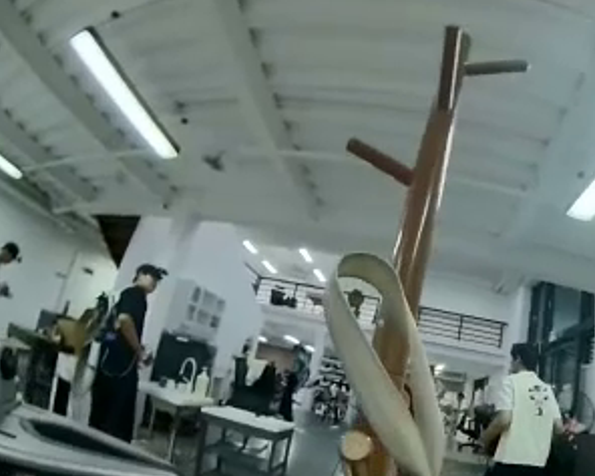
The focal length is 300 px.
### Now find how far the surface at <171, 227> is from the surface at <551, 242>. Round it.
Approximately 481 centimeters.

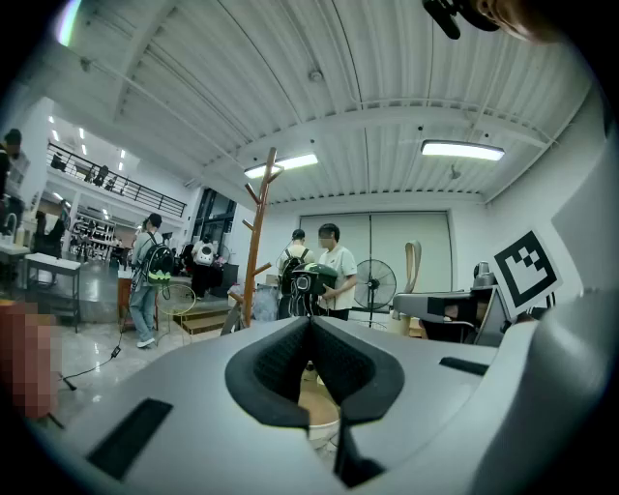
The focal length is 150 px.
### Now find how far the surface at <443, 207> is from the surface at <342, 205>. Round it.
Approximately 251 centimeters.

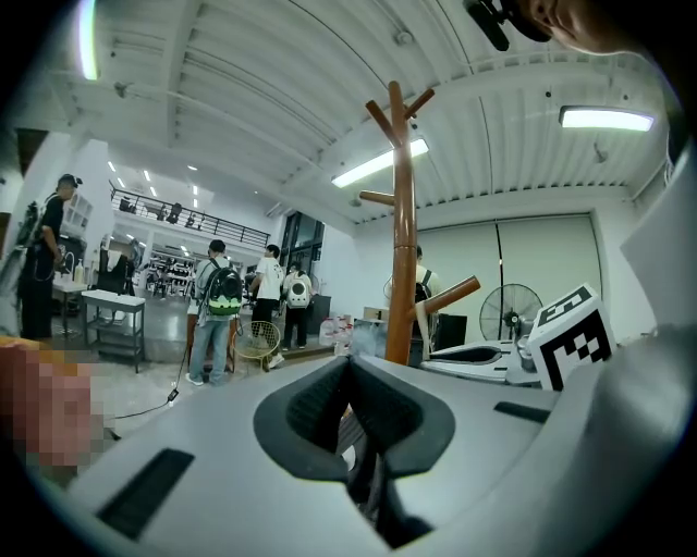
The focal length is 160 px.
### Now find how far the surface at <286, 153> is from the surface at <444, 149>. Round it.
Approximately 234 centimeters.

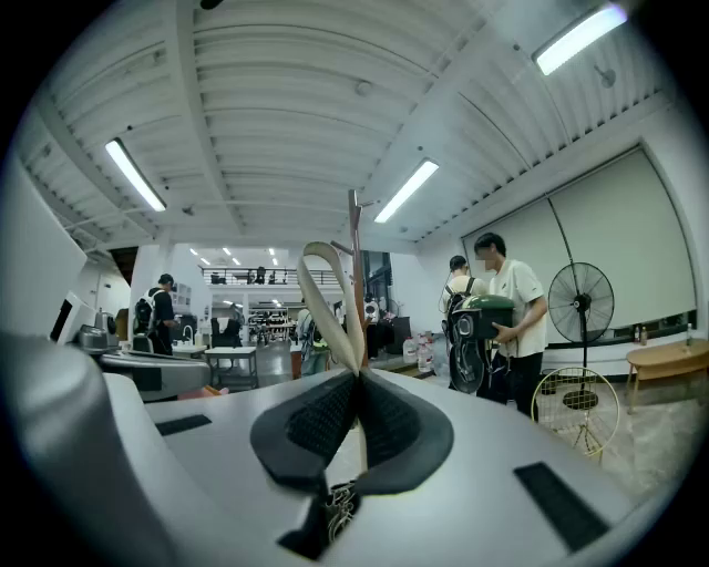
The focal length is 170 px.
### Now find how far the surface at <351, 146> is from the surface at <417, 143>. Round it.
Approximately 82 centimeters.

